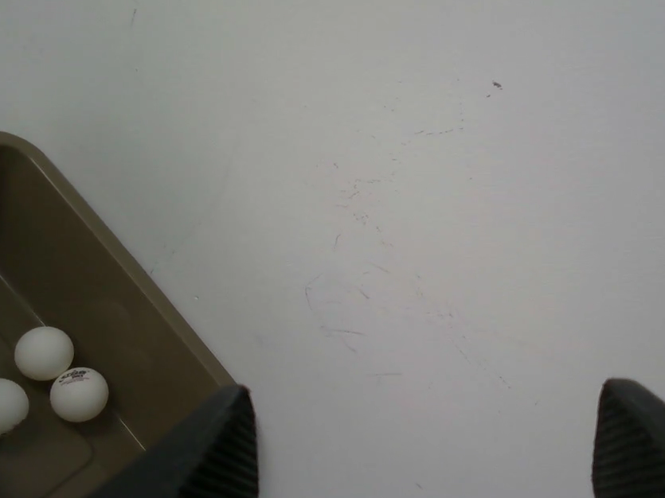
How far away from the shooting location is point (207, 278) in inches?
22.15

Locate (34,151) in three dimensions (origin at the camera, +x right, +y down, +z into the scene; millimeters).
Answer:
(-225, -74, 578)

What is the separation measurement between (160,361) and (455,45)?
32.9 centimetres

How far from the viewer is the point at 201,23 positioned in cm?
49.7

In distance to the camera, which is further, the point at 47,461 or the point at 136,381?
the point at 136,381

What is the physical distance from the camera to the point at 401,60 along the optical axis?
43.9 cm

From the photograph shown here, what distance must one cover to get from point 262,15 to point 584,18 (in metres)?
0.205

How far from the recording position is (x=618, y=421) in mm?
102

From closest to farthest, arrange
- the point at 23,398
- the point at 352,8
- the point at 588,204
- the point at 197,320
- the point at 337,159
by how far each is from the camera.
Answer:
the point at 588,204 → the point at 352,8 → the point at 337,159 → the point at 23,398 → the point at 197,320

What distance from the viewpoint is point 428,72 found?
17.06 inches

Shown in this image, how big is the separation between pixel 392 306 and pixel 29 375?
0.275m

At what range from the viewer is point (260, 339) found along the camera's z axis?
1.828ft

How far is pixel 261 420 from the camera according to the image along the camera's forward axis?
581 millimetres

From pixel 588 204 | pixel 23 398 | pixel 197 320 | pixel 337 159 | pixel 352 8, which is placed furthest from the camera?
pixel 197 320

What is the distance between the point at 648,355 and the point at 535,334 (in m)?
0.069

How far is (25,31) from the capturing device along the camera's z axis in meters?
0.569

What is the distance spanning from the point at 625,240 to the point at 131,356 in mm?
382

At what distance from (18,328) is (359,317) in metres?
0.274

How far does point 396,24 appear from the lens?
434mm

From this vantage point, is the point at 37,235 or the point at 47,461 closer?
the point at 47,461

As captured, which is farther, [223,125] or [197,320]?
[197,320]

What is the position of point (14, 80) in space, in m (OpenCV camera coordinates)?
(-0.245, -0.131, 0.591)

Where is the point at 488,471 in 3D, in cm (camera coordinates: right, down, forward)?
(10.9, 15.6, 49.8)
